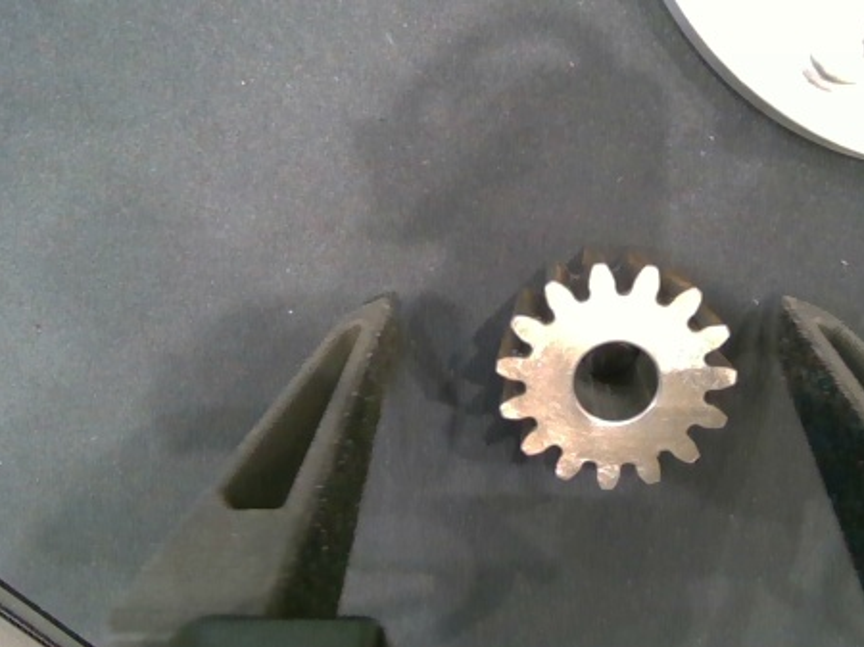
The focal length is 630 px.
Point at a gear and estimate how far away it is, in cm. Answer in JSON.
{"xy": [615, 373], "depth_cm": 12.1}
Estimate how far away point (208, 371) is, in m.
0.135
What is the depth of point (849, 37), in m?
0.105
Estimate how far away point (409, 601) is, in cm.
15.1
